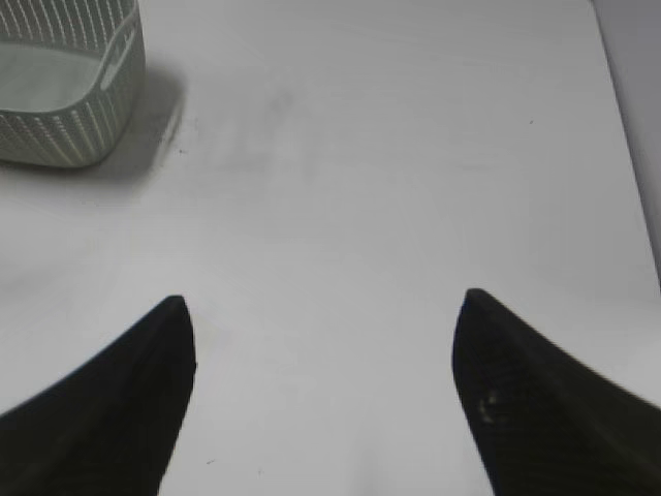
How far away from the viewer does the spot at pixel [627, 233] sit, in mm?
444
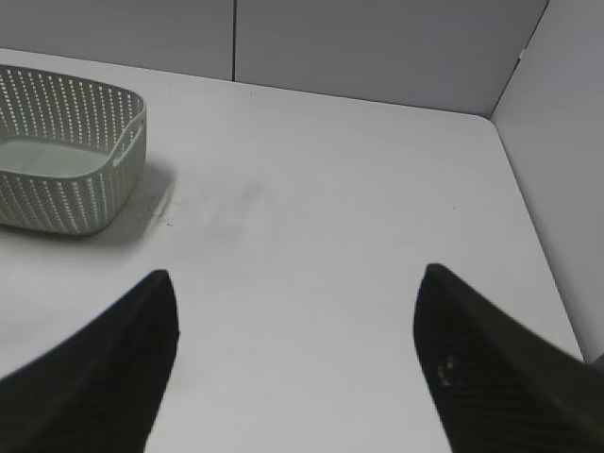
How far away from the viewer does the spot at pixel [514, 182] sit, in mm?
597
